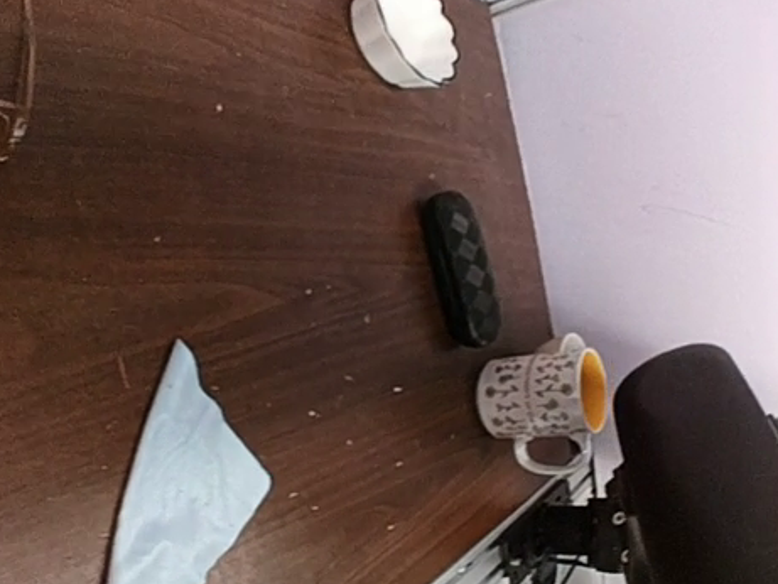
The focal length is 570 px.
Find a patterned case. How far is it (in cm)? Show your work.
Pixel: (454, 245)
Opposite edges: (442, 192), (481, 346)
Size in the image = √((481 − 442)² + (346 − 192)²) = 159 px
Physical size ≈ 15.7 cm
Distance = focal length × physical size / size in the image = 570 × 15.7 / 159 = 56.3 cm
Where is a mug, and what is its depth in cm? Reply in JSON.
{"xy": [547, 394], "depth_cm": 55.2}
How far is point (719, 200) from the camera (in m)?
0.715
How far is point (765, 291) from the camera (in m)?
0.703
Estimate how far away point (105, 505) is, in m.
0.259
